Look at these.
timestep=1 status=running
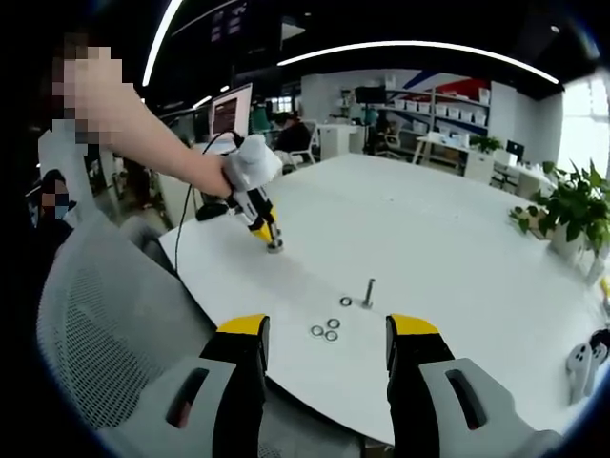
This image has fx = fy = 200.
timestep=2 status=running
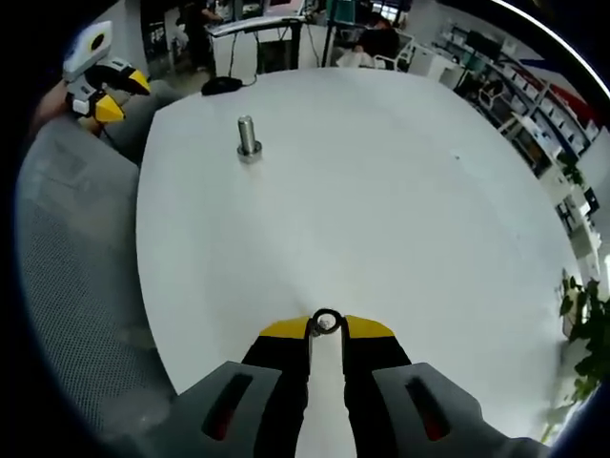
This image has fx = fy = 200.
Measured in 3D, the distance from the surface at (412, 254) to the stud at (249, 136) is 10.1 in.
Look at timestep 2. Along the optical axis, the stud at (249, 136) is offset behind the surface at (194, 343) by 3.2 in.
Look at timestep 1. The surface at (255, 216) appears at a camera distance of 13.6 in.
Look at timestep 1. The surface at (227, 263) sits 15.4 in from the camera.
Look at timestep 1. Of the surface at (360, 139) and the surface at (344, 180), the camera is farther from the surface at (360, 139).
